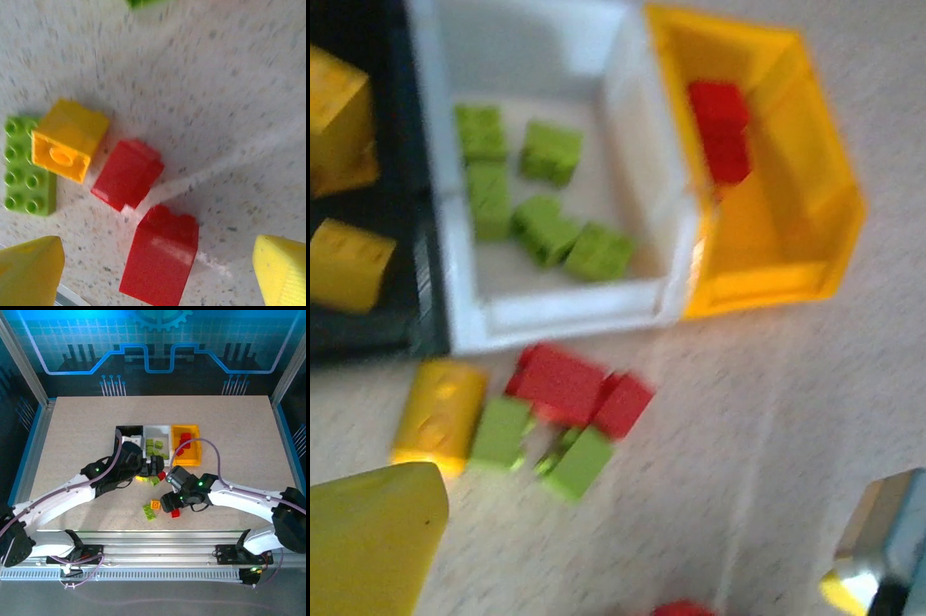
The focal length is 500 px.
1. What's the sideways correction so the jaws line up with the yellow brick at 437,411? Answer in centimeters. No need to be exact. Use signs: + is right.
-11
